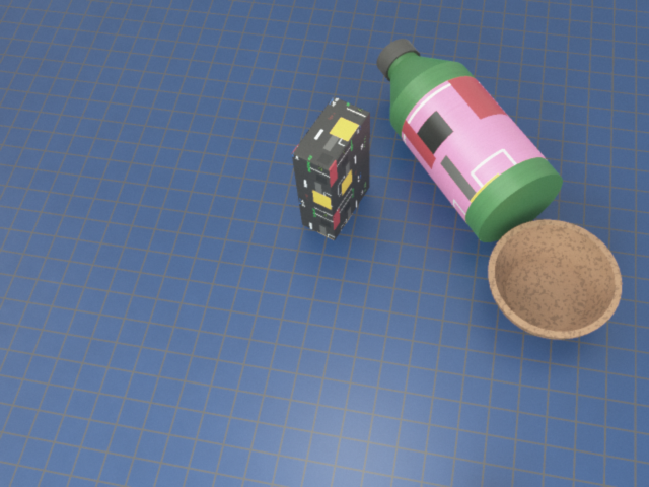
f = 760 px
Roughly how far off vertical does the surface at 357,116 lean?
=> 89°
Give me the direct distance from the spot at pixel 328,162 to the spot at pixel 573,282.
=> 7.2 inches
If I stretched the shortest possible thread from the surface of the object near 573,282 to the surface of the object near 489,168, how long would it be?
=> 0.3 inches
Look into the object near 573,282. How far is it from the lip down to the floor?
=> 1.0 inches
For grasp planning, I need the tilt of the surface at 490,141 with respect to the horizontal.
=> 5°
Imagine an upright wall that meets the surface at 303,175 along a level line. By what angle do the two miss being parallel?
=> 0°
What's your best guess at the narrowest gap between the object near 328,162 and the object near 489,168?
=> 1.2 inches
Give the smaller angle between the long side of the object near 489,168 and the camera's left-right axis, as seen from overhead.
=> 61°
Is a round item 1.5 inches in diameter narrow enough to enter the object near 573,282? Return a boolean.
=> true
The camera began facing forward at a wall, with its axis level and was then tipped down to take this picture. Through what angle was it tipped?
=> 61°
